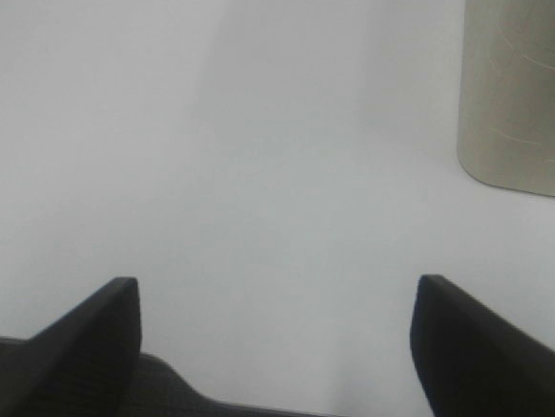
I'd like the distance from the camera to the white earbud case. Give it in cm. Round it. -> can't see any white earbud case
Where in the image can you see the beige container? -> <523, 77>
